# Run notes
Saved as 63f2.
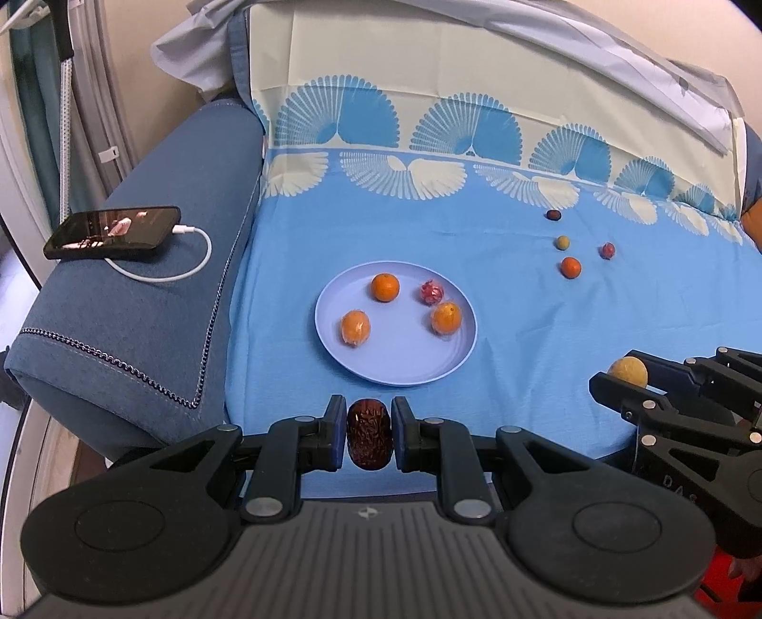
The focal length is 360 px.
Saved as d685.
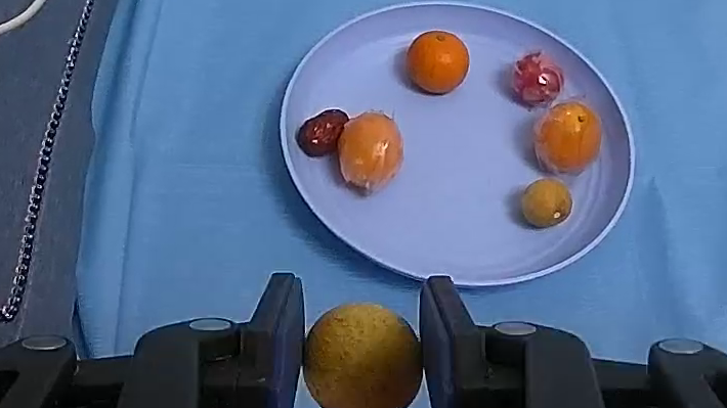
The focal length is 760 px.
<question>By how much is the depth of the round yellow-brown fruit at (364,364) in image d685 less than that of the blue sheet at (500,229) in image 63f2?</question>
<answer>477 mm</answer>
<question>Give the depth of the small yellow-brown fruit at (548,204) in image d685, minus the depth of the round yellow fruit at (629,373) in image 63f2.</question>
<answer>232 mm</answer>
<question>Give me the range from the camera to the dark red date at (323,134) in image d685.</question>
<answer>413 mm</answer>
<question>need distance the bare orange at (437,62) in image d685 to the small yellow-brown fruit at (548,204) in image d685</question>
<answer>110 mm</answer>
